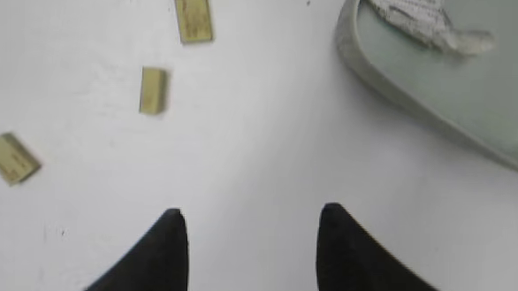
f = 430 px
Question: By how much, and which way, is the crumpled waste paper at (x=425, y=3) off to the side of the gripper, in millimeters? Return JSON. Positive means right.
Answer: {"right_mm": 116}

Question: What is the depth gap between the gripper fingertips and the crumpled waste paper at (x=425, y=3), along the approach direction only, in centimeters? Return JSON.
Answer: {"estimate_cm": 19.8}

